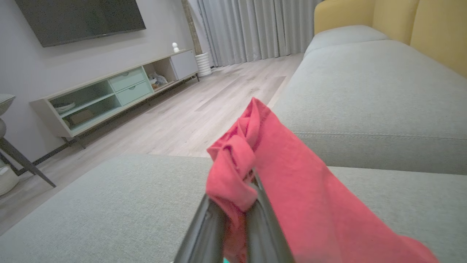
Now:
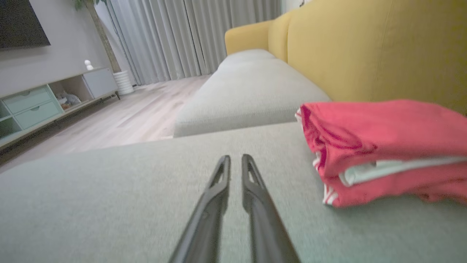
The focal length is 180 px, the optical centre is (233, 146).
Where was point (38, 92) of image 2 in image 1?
[134, 73]
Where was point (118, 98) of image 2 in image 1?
[197, 80]
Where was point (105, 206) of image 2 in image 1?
out of view
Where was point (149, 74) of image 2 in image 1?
[226, 56]
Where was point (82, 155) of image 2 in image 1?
[169, 170]
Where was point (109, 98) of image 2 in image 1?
[190, 80]
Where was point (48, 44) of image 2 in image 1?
[144, 27]
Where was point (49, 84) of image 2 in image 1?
[144, 66]
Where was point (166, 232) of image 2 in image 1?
out of view
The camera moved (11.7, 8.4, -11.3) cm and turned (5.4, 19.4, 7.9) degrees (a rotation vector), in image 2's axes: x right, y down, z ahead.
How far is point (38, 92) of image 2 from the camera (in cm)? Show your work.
In image 1: (134, 73)
Lens distortion: too large to triangulate
Depth by eye ≈ 163.6 cm
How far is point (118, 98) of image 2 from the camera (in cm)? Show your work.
In image 1: (197, 80)
Lens distortion: small
Corrected for the turn = (197, 80) rotated by (-5.4, -19.4, -7.9) degrees = (119, 101)
Disparity in y = 101 − 98 = 3 px, too small to triangulate
Depth by eye ≈ 281.7 cm
